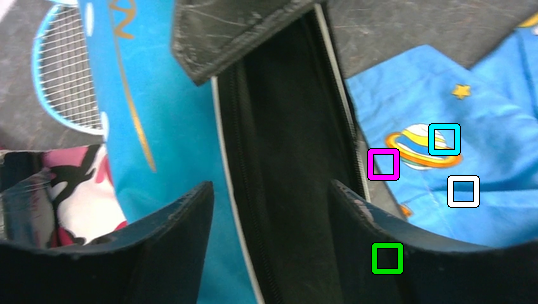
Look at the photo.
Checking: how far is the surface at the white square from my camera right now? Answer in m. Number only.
0.211

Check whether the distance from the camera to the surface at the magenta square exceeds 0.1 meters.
Yes.

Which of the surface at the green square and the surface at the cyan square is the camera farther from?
surface at the cyan square

